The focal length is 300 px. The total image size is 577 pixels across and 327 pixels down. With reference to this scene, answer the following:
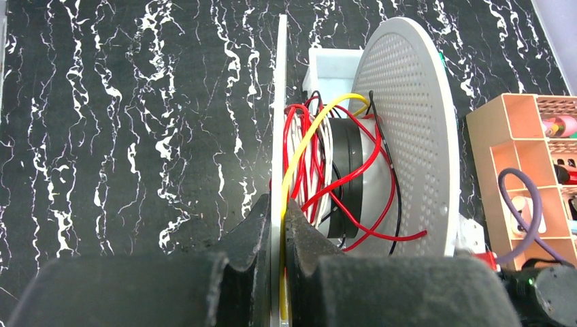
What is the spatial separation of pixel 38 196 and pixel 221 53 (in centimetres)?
38.8

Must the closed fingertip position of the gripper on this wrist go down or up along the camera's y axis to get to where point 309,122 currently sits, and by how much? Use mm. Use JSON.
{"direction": "up", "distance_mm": 42}

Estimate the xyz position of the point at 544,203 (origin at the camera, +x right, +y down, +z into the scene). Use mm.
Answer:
(432, 61, 479)

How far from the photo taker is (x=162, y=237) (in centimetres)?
46.5

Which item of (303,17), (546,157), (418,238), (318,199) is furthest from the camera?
(303,17)

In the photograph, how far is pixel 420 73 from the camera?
0.128 meters

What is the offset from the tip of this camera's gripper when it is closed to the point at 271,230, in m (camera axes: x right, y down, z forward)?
(-0.002, 0.004, -0.048)

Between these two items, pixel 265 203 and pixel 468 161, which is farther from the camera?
pixel 468 161

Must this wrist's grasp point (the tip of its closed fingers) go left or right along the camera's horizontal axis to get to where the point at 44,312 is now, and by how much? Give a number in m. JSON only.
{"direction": "left", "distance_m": 0.022}

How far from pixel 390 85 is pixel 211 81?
438mm

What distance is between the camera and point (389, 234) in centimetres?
15.5

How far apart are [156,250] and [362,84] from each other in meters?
0.403

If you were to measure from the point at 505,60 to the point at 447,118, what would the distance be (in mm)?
705

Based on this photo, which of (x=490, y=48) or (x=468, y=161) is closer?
(x=468, y=161)

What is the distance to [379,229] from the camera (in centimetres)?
16.2

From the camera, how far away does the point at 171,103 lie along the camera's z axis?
20.53 inches

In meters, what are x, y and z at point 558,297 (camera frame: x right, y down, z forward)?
(0.268, 0.127, 0.284)

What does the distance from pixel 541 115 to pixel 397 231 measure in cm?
64.3

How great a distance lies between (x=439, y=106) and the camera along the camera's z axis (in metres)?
0.112

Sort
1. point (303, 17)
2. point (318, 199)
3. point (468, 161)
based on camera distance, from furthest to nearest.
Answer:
point (303, 17)
point (468, 161)
point (318, 199)

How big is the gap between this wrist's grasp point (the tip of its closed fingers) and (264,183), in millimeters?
357

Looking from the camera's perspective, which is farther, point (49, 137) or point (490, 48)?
point (490, 48)

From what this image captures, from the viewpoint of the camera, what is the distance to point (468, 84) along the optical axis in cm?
60.4

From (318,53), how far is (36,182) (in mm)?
502

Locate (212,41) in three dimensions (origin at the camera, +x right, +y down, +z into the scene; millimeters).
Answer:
(-135, -240, 562)

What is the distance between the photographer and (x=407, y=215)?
0.140m

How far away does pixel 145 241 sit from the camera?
460 millimetres
